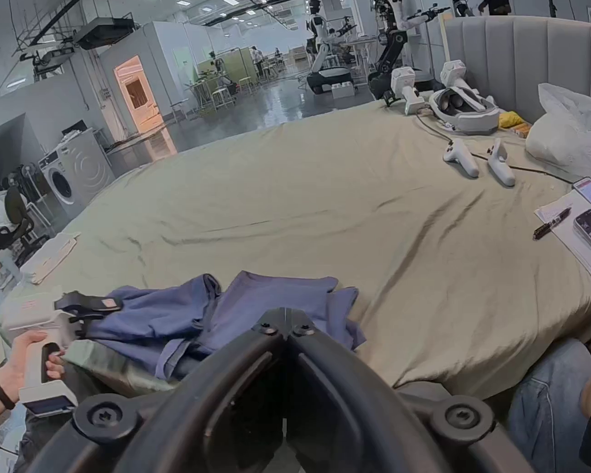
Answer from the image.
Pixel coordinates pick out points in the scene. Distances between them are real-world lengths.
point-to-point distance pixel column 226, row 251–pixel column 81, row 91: 870 cm.
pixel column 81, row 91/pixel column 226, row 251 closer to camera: Pixel column 226, row 251.
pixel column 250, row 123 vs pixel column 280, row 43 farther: Pixel column 280, row 43.
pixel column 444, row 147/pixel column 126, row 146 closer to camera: Pixel column 444, row 147.
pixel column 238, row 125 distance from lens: 350 cm.
